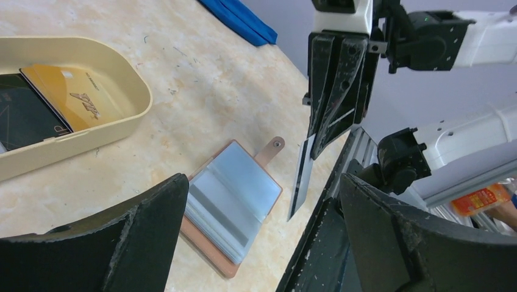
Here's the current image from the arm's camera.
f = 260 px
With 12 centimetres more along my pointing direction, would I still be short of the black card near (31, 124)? no
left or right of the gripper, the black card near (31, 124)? left
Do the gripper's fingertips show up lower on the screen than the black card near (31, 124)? yes
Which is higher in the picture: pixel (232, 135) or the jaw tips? pixel (232, 135)
